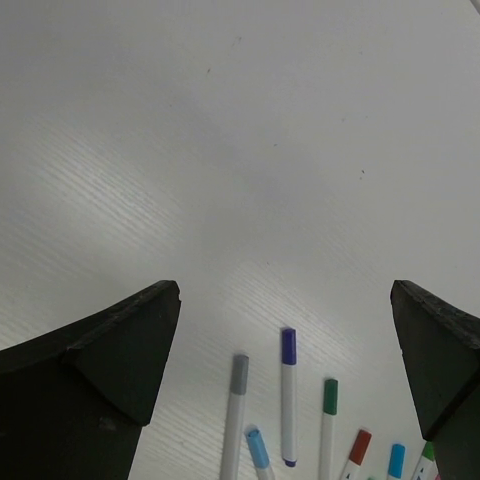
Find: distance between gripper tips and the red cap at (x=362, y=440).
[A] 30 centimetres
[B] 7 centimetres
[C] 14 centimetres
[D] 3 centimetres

A

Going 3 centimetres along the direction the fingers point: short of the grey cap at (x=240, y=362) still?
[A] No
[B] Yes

B

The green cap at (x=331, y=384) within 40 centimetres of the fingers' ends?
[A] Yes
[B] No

A

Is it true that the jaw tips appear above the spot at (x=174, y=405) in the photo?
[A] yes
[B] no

A

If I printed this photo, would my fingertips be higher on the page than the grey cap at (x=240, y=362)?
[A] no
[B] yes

B

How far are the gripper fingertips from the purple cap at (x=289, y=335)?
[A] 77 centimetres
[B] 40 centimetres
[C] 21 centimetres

C

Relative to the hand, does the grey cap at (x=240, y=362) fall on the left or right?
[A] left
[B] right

A

